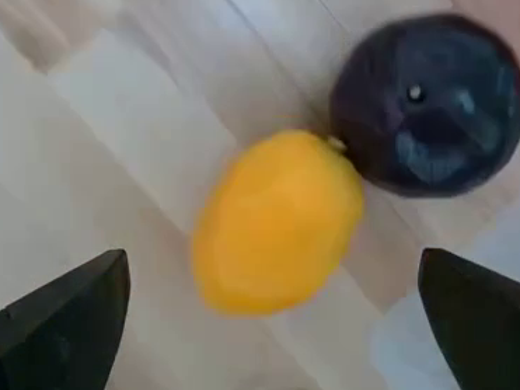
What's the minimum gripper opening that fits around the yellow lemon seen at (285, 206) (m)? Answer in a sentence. The span of the yellow lemon seen at (285, 206) from edge to edge is 0.051 meters.
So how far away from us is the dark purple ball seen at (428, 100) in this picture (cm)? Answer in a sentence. The dark purple ball seen at (428, 100) appears at a camera distance of 14.9 centimeters.
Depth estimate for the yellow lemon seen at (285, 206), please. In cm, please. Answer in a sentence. Looking through the camera, the yellow lemon seen at (285, 206) is about 15.4 centimeters away.
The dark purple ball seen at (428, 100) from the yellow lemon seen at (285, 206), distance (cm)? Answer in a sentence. Going straight from the dark purple ball seen at (428, 100) to the yellow lemon seen at (285, 206) covers 5.9 centimeters.
